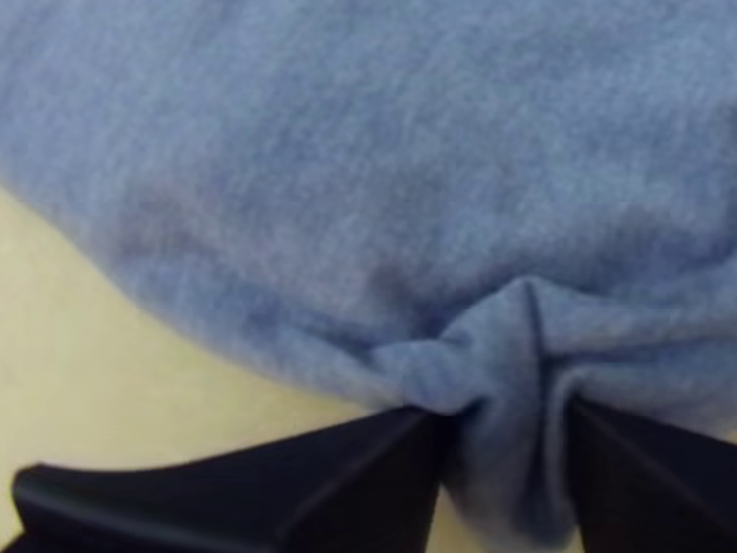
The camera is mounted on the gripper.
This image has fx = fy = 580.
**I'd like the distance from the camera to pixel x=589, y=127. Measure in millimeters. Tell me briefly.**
I'd estimate 106 millimetres.

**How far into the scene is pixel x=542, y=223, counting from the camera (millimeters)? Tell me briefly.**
That's 107 millimetres.

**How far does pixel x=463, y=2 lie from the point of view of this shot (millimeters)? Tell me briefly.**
About 111 millimetres from the camera.

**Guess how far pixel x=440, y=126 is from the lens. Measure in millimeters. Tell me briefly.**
I'd estimate 111 millimetres.

